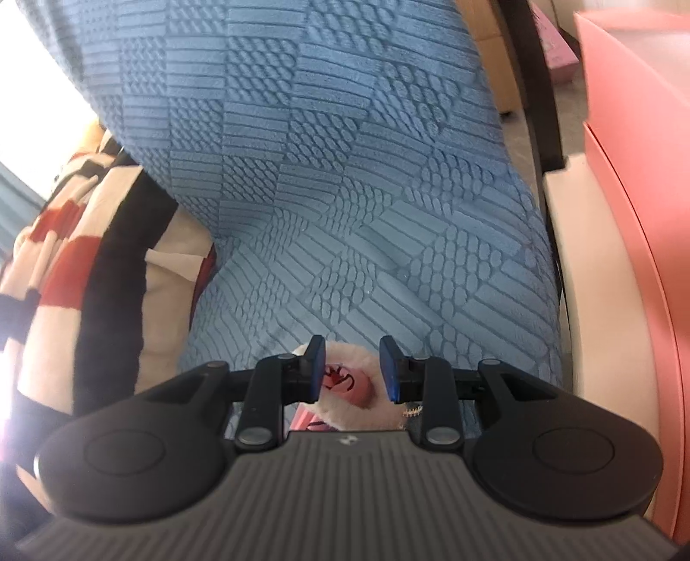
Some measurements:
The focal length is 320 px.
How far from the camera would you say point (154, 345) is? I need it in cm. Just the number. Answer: 30.6
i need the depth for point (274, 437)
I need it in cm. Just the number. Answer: 5.7
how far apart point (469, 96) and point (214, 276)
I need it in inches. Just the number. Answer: 12.0
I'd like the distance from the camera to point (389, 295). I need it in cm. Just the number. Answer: 22.1
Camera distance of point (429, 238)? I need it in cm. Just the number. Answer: 22.6
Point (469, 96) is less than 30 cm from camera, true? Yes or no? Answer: yes
